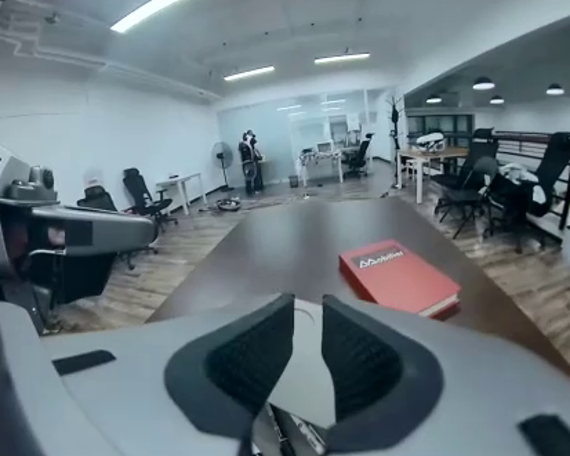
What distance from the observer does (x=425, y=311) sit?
1.026 feet

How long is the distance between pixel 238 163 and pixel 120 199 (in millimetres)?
3268

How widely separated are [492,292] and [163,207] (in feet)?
13.011

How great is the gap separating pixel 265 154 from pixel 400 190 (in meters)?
3.576

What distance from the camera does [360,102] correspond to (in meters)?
4.351

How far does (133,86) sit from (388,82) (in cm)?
557.3

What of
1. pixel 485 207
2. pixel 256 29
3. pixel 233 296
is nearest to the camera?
pixel 233 296

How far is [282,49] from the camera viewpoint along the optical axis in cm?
374.0

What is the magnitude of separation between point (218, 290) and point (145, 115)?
14.830 ft

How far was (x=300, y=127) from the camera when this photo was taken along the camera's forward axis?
492.3 centimetres

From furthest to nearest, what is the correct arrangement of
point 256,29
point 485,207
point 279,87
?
1. point 279,87
2. point 256,29
3. point 485,207

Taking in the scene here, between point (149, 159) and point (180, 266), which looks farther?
point (149, 159)

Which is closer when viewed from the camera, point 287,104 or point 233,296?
point 233,296

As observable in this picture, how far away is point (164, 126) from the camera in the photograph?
3893 millimetres

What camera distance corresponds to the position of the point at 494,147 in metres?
1.614

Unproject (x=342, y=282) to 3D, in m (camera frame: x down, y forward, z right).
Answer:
(0.132, 0.483, 0.135)

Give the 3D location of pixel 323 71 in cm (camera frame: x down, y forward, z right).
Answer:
(-378.7, 413.7, 87.3)

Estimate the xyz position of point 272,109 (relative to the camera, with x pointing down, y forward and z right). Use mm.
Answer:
(-3045, 4891, -378)

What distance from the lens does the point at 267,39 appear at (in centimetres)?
335.5

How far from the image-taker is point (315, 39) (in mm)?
3407

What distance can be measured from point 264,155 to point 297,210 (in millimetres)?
4793

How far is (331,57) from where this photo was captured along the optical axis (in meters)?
3.233
